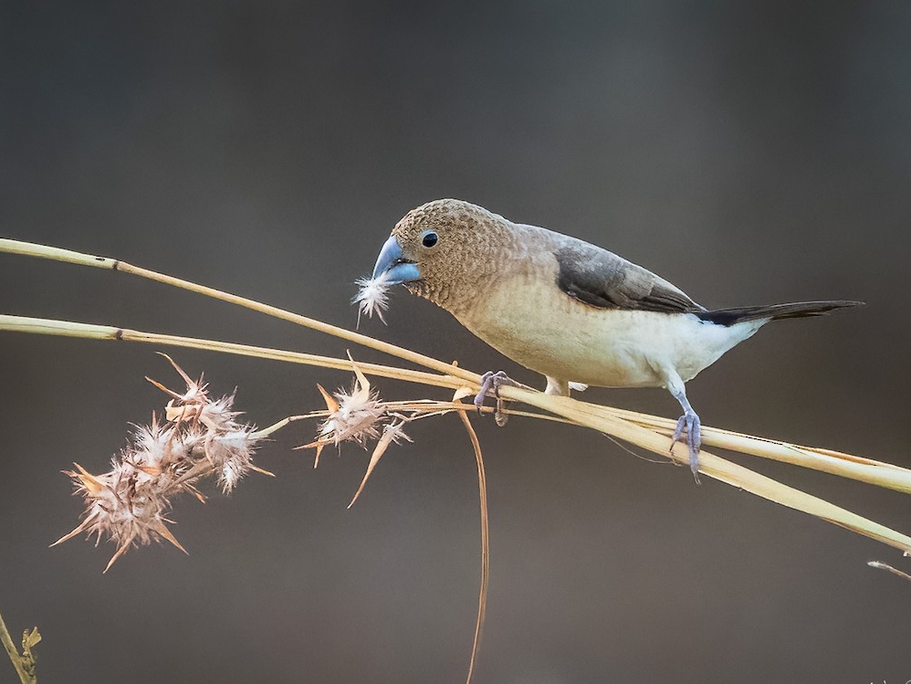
the small bird major axis length (cm): 10.7
est. length of the spiky dried seed head at (163, 468) (cm): 4.3
the small bird measured width (cm): 3.4
more distant: the spiky dried seed head at (163, 468) or the small bird: small bird
